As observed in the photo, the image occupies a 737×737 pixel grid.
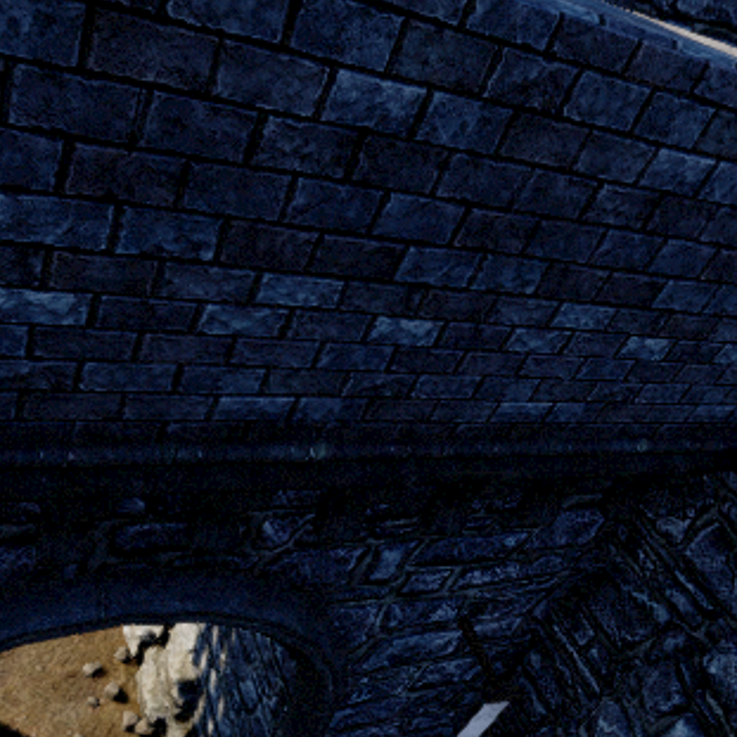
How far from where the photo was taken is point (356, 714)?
848 cm

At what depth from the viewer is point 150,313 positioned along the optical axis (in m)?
3.30

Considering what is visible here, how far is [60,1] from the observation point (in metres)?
2.33

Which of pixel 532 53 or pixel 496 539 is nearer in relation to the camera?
pixel 532 53

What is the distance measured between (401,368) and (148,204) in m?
1.80

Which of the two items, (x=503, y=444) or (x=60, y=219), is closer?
(x=60, y=219)

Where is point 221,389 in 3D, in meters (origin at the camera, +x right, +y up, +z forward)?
(-0.76, -0.10, 3.79)

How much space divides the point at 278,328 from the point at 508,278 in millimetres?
1288

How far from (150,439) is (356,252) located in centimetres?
142

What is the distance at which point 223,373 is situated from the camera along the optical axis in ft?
12.2

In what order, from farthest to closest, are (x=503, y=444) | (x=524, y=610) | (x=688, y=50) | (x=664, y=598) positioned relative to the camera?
(x=524, y=610) > (x=664, y=598) > (x=503, y=444) > (x=688, y=50)

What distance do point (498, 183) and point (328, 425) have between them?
161cm

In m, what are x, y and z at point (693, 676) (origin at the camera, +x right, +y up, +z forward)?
(2.77, -2.66, 7.15)

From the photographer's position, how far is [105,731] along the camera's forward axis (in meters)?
11.3

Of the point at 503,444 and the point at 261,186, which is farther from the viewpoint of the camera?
the point at 503,444

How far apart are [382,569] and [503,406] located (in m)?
2.42

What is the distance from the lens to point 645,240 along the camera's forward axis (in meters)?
4.38

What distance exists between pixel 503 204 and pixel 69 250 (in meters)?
2.06

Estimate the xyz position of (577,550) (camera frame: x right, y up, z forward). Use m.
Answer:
(2.01, -1.79, 7.92)

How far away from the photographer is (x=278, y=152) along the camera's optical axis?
9.98 ft

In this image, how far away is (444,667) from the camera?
8.55 meters

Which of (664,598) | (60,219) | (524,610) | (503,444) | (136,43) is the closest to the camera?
(136,43)

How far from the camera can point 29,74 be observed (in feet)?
7.98
